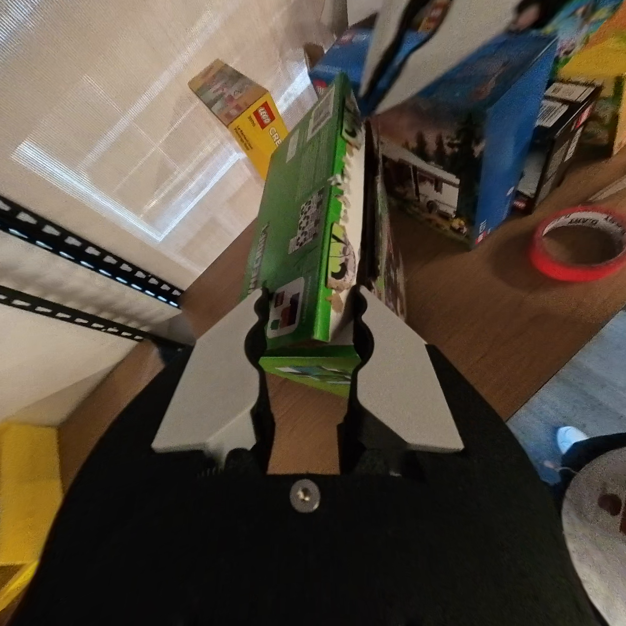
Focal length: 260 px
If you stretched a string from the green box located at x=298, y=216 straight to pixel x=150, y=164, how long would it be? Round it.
45 cm
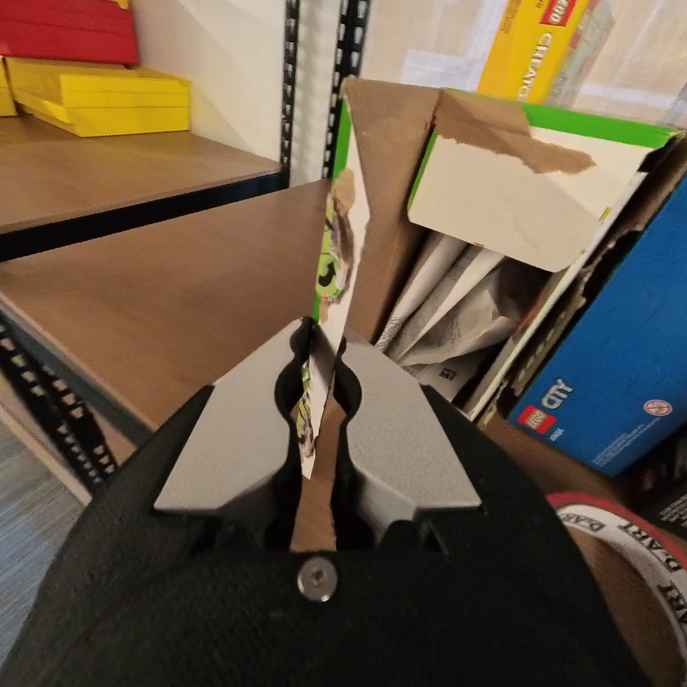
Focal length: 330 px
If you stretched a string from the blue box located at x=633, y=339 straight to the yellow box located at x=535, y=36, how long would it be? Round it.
27 cm
